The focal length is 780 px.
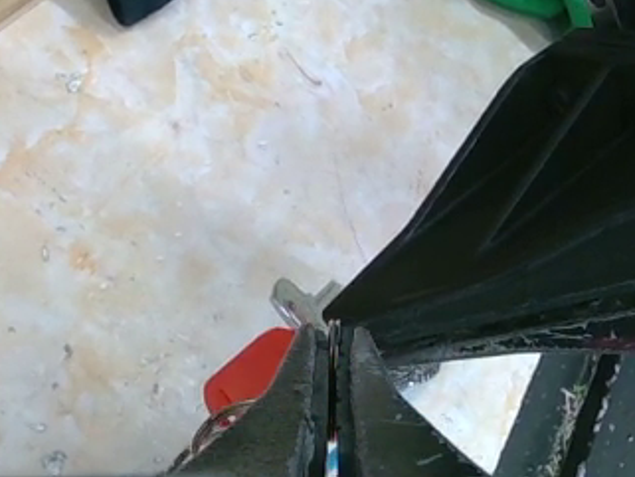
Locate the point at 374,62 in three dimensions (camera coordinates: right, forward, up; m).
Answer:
(0.033, 0.440, 0.100)

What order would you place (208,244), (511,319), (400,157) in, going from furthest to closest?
(400,157) → (208,244) → (511,319)

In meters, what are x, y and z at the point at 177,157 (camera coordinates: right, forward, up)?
(-0.066, 0.364, 0.038)

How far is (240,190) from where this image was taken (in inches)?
14.53

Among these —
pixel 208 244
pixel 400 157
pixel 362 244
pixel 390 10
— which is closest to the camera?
pixel 208 244

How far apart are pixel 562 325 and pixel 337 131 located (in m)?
0.273

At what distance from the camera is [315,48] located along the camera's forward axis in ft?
1.398

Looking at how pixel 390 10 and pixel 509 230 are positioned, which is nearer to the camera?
pixel 509 230

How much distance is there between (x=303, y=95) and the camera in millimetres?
408

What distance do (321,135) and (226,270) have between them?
0.096m

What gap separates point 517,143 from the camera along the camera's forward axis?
6.86 inches

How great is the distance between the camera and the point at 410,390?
360 mm

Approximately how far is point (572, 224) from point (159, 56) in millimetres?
288

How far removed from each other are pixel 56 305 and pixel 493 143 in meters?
0.206

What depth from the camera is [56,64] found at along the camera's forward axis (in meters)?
0.359

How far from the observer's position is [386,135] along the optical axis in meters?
0.420

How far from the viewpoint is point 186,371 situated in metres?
0.322

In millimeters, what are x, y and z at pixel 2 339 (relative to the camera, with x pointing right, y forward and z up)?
(-121, 299, -39)

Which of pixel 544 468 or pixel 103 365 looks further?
pixel 544 468

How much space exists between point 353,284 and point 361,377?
2.32 inches

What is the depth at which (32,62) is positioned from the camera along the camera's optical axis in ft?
1.165

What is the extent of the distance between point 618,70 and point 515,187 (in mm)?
31
